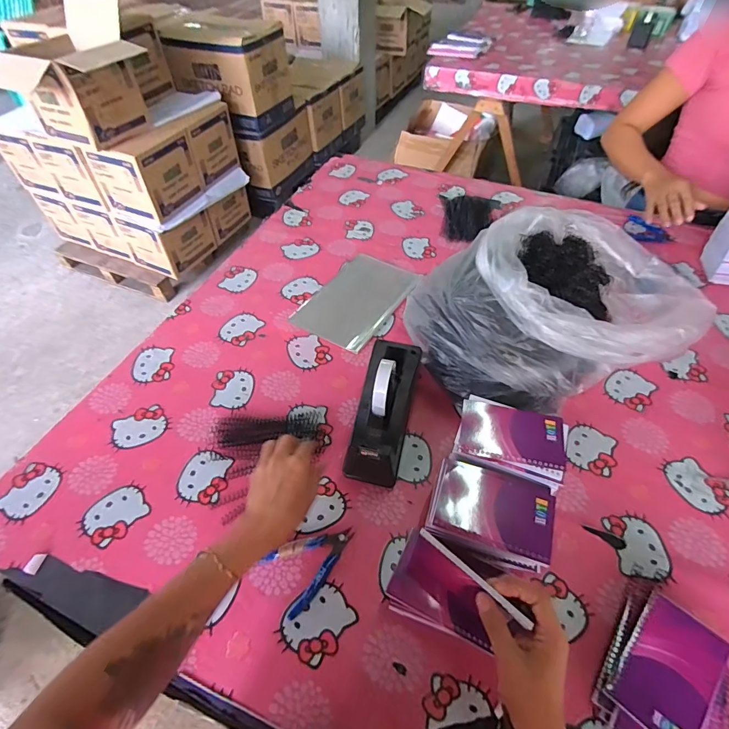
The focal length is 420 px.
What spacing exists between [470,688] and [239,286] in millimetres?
798

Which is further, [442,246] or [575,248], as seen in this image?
[442,246]

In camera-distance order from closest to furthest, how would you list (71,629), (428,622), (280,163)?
(428,622)
(71,629)
(280,163)

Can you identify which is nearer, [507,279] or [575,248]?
[507,279]

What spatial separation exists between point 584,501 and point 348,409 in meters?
0.378

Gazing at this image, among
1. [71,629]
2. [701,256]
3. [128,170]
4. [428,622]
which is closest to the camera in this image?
[428,622]

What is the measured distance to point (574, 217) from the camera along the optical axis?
27.73 inches

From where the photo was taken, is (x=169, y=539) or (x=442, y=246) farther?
(x=442, y=246)

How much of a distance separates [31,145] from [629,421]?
2.741 metres

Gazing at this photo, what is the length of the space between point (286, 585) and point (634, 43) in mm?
2769

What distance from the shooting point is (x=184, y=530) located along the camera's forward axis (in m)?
0.584

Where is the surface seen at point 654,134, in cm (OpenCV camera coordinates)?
(76.6, -60.8, 111.4)

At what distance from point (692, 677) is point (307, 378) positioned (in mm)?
623

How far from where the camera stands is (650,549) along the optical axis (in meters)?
0.562

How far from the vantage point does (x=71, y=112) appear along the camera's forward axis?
1687mm

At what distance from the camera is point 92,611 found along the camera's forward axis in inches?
20.70

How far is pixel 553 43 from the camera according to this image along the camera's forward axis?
84.32 inches

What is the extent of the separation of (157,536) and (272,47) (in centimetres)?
254.5

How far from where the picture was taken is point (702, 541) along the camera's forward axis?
57.2cm

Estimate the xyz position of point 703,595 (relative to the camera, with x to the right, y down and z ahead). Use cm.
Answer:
(42.9, 29.2, 53.3)

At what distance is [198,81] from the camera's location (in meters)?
2.297

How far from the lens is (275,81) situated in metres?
2.358

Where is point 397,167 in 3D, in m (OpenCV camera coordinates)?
(0.098, -0.590, 1.263)
